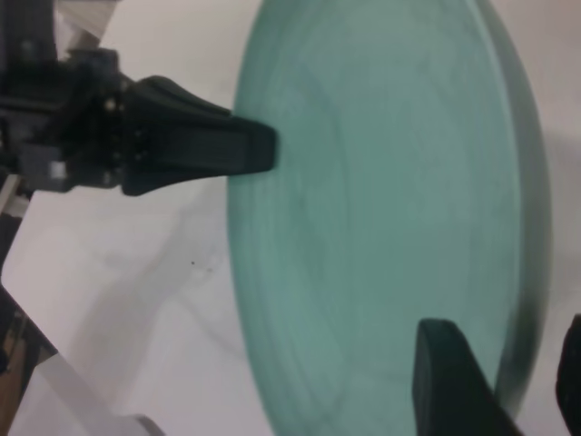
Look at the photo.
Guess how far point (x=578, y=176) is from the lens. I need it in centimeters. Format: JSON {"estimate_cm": 31.0}
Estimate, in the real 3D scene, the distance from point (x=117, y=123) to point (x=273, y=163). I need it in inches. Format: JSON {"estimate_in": 3.4}
